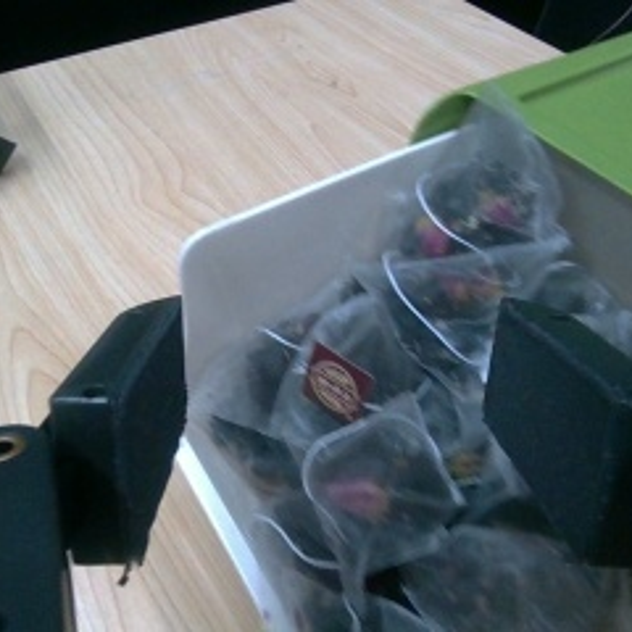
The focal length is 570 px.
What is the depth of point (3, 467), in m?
0.063
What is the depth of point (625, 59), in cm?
20.4
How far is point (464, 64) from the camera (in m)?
0.462
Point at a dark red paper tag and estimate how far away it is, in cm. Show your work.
Location: (338, 383)
Endpoints: (310, 368), (363, 402)
Apparent span = sqrt((363 - 310)^2 + (402 - 368)^2) = 63 px
Actual span: about 1.8 cm
Distance from the camera = focal length * actual span / apparent span = 570 * 1.8 / 63 = 16.3 cm
